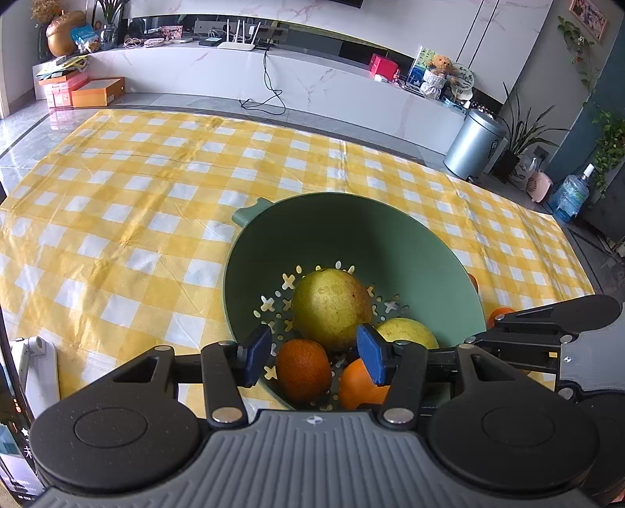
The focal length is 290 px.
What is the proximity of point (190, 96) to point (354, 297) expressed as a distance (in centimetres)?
171.0

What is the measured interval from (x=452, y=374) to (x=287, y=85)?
1.67 m

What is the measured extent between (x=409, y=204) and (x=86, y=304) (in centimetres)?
43.3

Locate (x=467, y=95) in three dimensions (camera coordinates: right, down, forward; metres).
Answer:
(1.008, -1.084, 1.487)

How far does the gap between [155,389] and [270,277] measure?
18.8 centimetres

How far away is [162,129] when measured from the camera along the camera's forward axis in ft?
1.31

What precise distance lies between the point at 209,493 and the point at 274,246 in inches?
8.28

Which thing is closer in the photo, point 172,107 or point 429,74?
point 172,107

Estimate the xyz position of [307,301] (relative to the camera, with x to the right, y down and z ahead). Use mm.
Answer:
(-4, 30, 214)

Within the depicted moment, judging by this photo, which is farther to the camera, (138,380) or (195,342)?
(195,342)

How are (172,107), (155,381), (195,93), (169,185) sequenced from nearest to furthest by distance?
(155,381), (169,185), (172,107), (195,93)

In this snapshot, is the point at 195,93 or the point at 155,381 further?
the point at 195,93

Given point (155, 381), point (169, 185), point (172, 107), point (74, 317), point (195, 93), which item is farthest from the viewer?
point (195, 93)

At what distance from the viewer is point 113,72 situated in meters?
1.20

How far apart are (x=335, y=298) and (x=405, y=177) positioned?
1.125 ft

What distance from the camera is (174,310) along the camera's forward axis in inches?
8.99

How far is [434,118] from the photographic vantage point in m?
1.51

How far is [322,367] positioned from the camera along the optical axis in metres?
0.18

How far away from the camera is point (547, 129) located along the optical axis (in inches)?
62.27

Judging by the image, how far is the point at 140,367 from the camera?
0.08 metres

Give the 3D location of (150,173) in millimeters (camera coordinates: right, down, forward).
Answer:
(-215, -116, 329)

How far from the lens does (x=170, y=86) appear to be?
1.35 meters

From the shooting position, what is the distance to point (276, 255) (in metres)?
0.25
